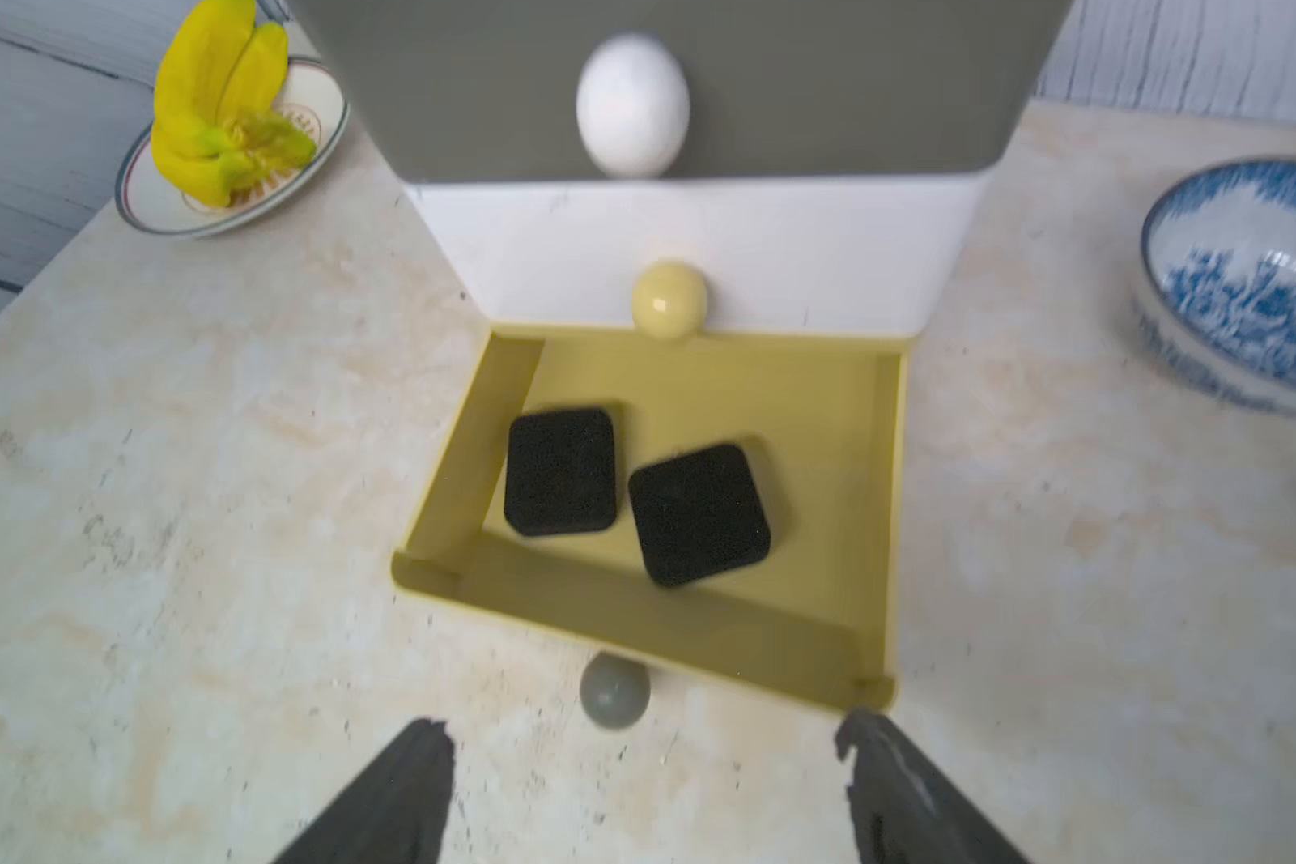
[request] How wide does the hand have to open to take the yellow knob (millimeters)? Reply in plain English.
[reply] Close to 26 mm.
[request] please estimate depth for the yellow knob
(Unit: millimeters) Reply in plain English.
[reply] 189 mm from the camera.
